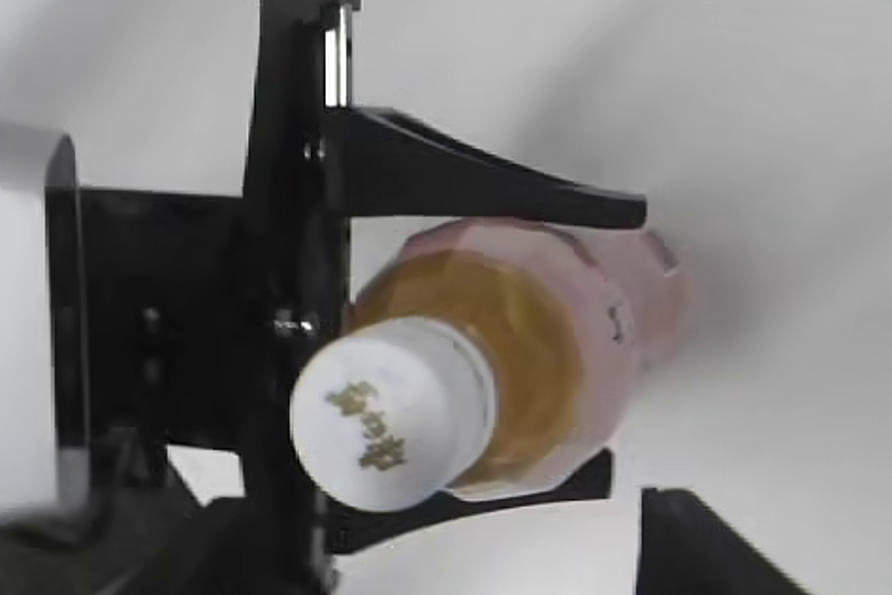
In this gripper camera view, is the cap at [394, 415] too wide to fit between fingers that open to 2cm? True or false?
True
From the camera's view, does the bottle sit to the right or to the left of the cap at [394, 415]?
Right
